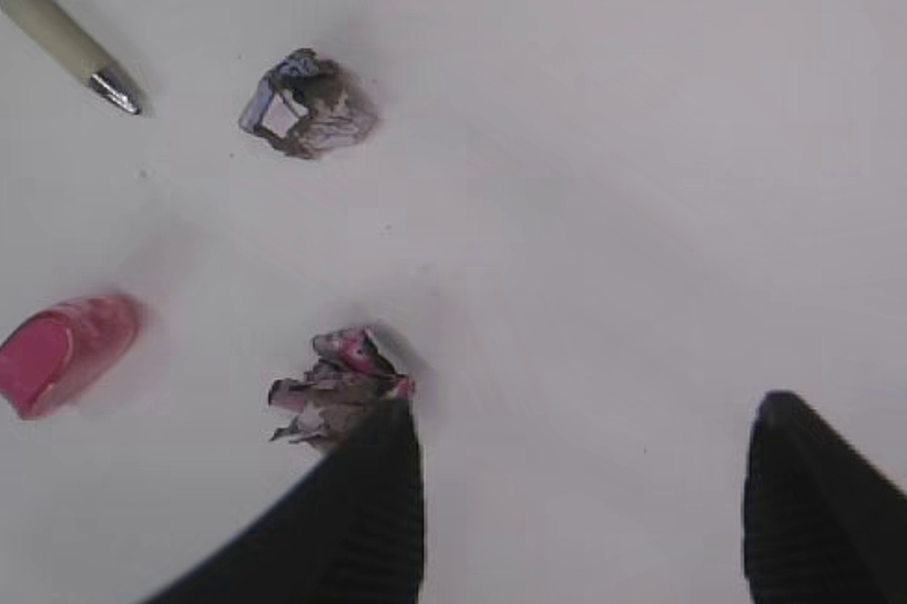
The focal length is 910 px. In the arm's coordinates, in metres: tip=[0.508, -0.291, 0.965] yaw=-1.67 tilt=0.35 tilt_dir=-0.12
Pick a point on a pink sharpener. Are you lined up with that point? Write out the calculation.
Pink sharpener: pixel (73, 341)
Going straight down, the gripper lands at: (563, 266)
Offset right in the picture ≈ -0.140 m
Offset up in the picture ≈ -0.017 m
Picture right, in the arm's axes = (cos(yaw), sin(yaw)) = (cos(-1.67), sin(-1.67)) = (-0.099, -0.995)
Picture up, in the arm's axes = (-sin(yaw), cos(yaw)) = (0.995, -0.099)
Move = offset right · picture right + offset up · picture up = -0.140 · (-0.099, -0.995) + (-0.017) · (0.995, -0.099) = (-0.003, 0.141) m
Goal = tip + move = (0.508, -0.291) + (-0.003, 0.141) = (0.505, -0.150) m
Distance to move = √((-0.003)² + 0.141²) = 0.141 m
Lined up (within 0.02 m)? 0.141 ≥ 0.02, so no
